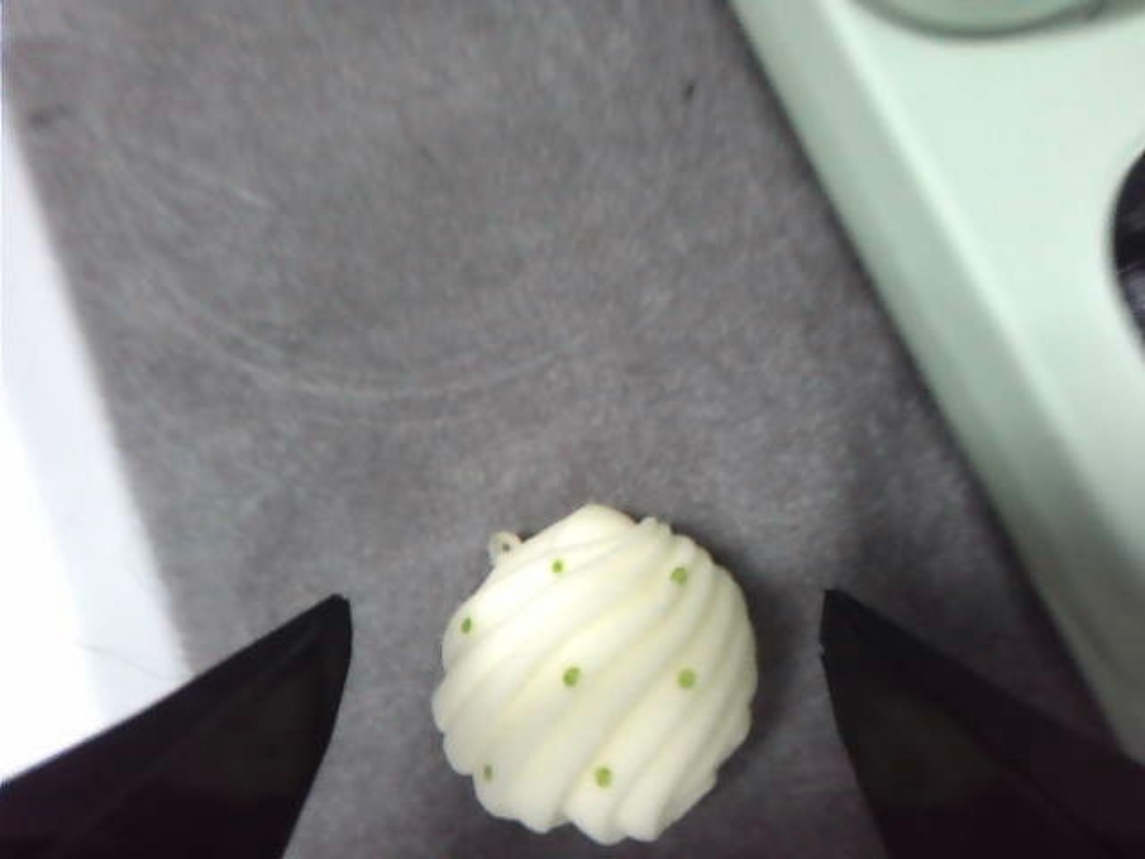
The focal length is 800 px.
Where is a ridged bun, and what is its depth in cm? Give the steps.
Pixel: (600, 671)
Endpoints: (571, 824), (627, 514)
Apparent size = √((627 − 571)² + (824 − 514)²) = 315 px
True size ≈ 5.2 cm
Distance from the camera = focal length × true size / apparent size = 800 × 5.2 / 315 = 13.2 cm
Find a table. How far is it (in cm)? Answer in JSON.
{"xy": [414, 289], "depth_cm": 17.3}
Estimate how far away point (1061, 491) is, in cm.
11.8
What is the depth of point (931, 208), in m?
0.123
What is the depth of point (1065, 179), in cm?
12.2
